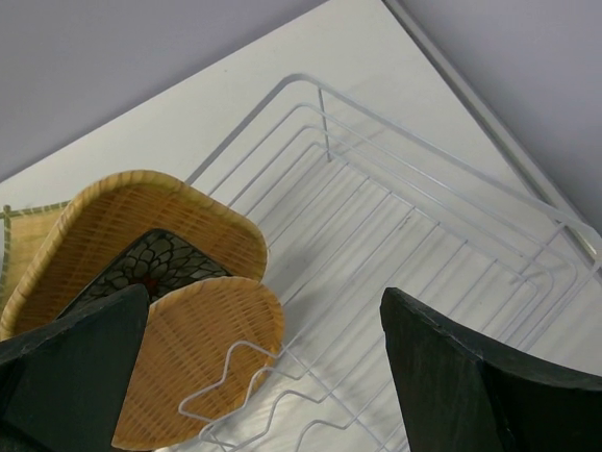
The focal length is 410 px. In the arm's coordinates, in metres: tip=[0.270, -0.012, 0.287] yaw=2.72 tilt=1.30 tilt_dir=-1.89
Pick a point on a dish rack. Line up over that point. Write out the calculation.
Dish rack: at (362, 208)
Where the gripper would land: (370, 373)
Offset right in the picture ≈ 0.007 m
Offset up in the picture ≈ 0.172 m
Picture right, in the arm's axes = (cos(yaw), sin(yaw)) = (cos(2.72), sin(2.72)) = (-0.912, 0.409)
Picture up, in the arm's axes = (-sin(yaw), cos(yaw)) = (-0.409, -0.912)
Move = offset right × picture right + offset up × picture up = 0.007 × (-0.912, 0.409) + 0.172 × (-0.409, -0.912) = (-0.077, -0.154) m
Target = tip + move = (0.270, -0.012) + (-0.077, -0.154) = (0.193, -0.166) m
Length of the move = √((-0.077)² + (-0.154)²) = 0.172 m
Lined up to begin with (within 0.02 m)? 0.172 ≥ 0.02, so no
